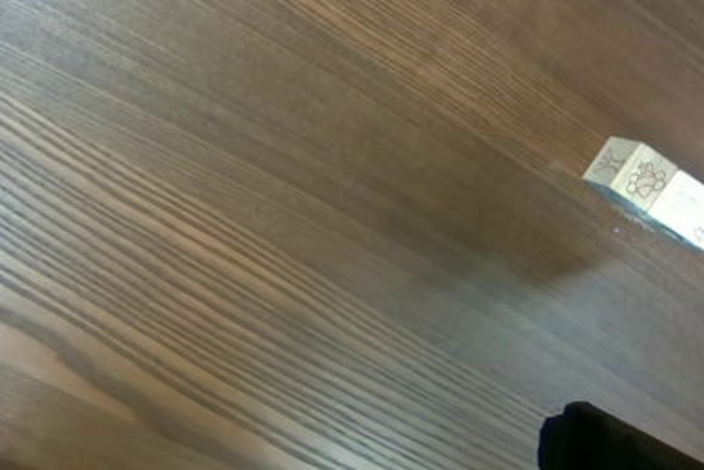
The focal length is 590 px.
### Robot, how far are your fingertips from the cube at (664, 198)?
About 0.334 meters from the cube at (664, 198).

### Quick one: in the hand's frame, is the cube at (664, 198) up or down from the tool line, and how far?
It's 0.062 meters down.

